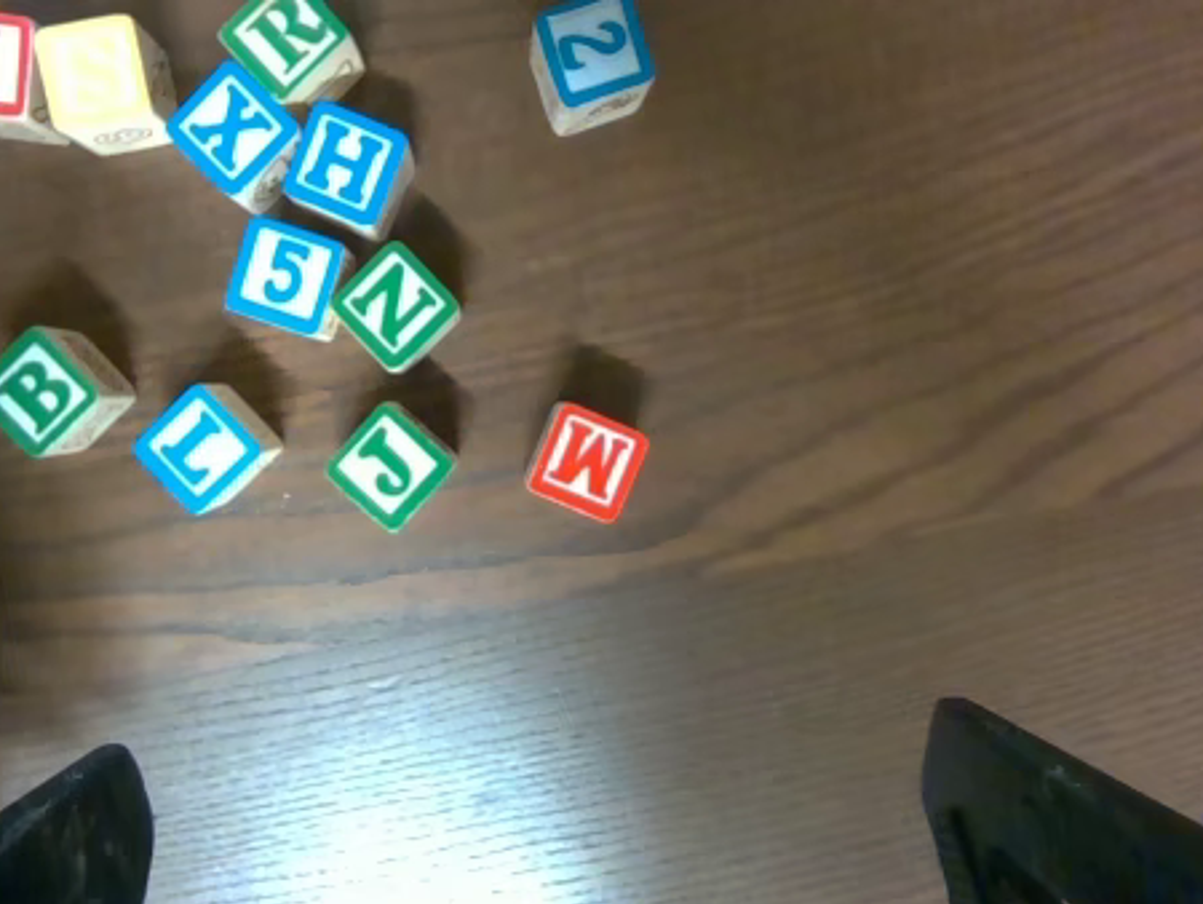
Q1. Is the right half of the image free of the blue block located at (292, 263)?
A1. yes

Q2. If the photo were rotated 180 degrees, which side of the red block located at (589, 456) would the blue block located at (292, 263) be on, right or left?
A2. right

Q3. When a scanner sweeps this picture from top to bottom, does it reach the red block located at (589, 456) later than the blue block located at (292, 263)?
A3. yes

